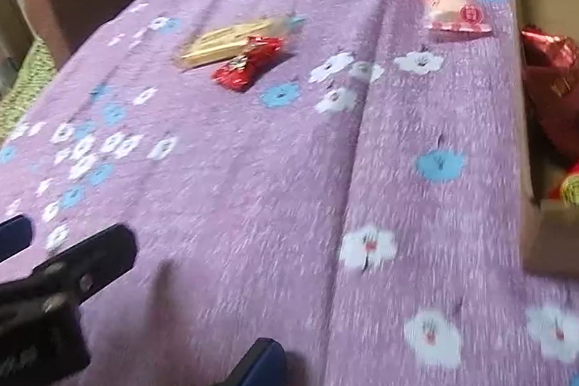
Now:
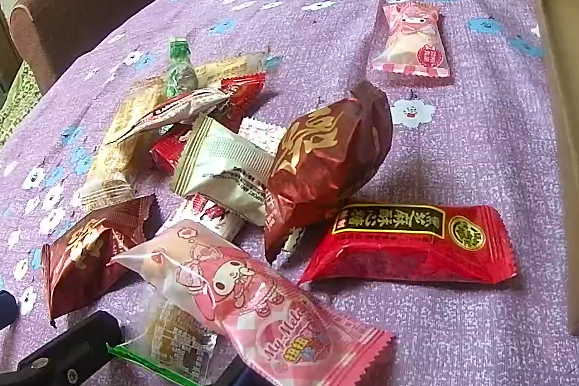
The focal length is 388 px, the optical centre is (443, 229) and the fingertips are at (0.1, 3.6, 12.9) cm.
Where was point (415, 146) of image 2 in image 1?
[424, 89]
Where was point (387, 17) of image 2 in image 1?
out of view
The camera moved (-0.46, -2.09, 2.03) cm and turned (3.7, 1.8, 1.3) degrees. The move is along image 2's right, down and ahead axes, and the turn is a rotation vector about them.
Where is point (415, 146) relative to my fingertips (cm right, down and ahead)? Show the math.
Same point in image 1: (424, 89)
Lens distortion: too large to triangulate
Depth by eye ≈ 16.8 cm
Right of the camera = (x − centre x) × depth ÷ focal length = (415 − 443) × 16.8 ÷ 388 = -1.2 cm
Down from the camera = (y − centre y) × depth ÷ focal length = (146 − 229) × 16.8 ÷ 388 = -3.6 cm
Offset = (right, down, depth) − fingertips = (-1.2, -3.6, 16.8) − (0.1, 3.6, 12.9) = (-1.3, -7.2, 3.9) cm
Is that point where the fingertips would close? no
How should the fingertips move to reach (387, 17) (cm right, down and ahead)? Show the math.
Same point in image 1: out of view, so can't triangulate
Depth by eye ≈ 23.1 cm
Right of the camera ≈ -3.8 cm
Down from the camera ≈ -14.2 cm
Offset = (right, down, depth) − fingertips = (-3.8, -14.2, 23.1) − (0.1, 3.6, 12.9) = (-3.9, -17.8, 10.2) cm
Is that point where the fingertips would close? no
